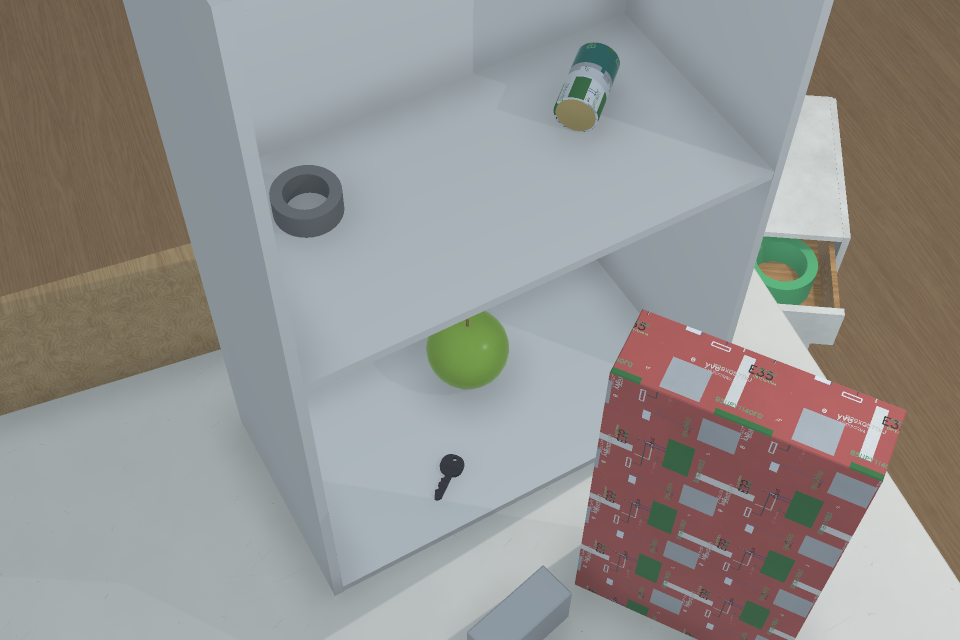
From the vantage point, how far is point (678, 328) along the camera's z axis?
800mm

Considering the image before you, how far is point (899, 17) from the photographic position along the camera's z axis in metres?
2.825

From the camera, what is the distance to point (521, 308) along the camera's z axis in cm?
119.3

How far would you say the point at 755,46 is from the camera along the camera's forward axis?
0.849 metres

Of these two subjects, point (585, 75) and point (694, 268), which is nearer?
point (585, 75)

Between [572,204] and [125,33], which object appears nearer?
[572,204]

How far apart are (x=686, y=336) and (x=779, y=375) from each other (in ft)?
0.204

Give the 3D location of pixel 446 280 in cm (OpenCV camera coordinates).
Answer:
(-2.2, -2.6, 83.1)

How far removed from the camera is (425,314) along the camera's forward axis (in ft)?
2.672

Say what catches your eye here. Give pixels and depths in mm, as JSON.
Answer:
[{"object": "box", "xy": [726, 484], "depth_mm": 817}, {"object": "key", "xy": [448, 473], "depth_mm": 1085}]

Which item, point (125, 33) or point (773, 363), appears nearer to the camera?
point (773, 363)

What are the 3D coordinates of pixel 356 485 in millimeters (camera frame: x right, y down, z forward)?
(-106, 142, 1082)

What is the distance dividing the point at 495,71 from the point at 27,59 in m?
2.068

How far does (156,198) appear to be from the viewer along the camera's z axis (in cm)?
249.4

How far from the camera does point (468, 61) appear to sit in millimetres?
933

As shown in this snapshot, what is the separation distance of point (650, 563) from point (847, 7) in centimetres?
220.7

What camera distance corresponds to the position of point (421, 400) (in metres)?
1.132

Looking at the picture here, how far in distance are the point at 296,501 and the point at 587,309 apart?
0.350m
